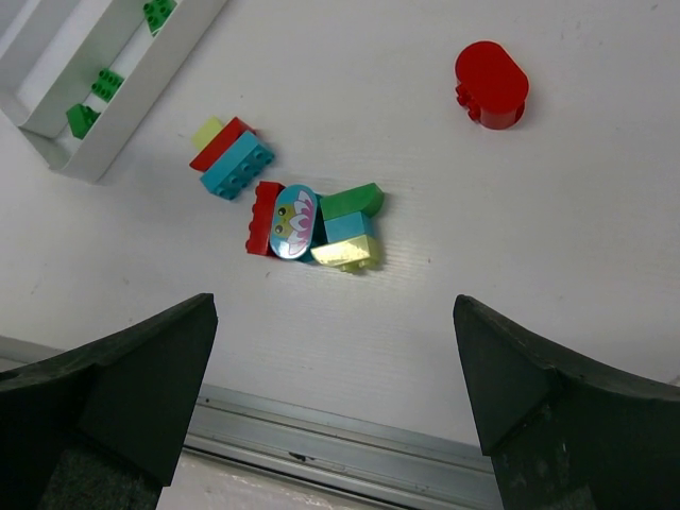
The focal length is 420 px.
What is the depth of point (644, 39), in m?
0.308
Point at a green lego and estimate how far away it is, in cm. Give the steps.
Pixel: (81, 116)
Endpoints: (71, 131), (87, 106)
Apparent span = √((87 − 71)² + (131 − 106)²) = 30 px
Physical span ≈ 3.1 cm
Depth = focal length × physical span ÷ apparent span = 420 × 3.1 ÷ 30 = 43.4 cm
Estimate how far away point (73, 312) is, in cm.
44.5
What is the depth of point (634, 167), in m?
0.301
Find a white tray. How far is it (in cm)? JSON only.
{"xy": [57, 43], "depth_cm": 49.2}
